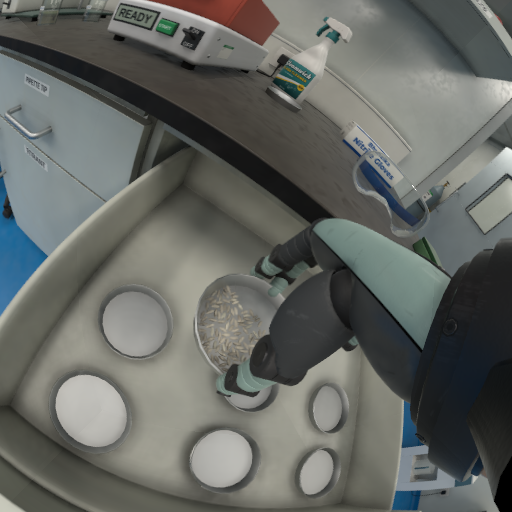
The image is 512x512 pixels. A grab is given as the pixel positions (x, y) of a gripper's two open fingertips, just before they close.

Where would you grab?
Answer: [[332, 399], [345, 387]]

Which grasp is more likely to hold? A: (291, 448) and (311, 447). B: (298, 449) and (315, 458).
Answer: B

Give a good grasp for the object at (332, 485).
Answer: [[294, 496], [313, 445]]

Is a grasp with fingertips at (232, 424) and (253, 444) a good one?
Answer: No

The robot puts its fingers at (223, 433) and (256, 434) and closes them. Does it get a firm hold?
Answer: No

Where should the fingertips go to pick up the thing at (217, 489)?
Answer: [[236, 459], [270, 454]]

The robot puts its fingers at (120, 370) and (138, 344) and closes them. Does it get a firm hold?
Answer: Yes

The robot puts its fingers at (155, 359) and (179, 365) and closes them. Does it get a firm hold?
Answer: No

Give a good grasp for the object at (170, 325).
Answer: [[157, 330], [179, 337]]

